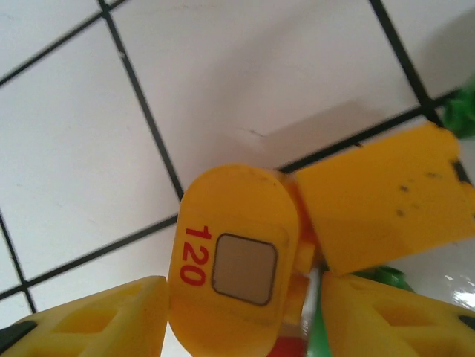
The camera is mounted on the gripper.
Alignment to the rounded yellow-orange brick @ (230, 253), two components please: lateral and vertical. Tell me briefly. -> Shift it 0.4 cm to the left and 1.4 cm up.
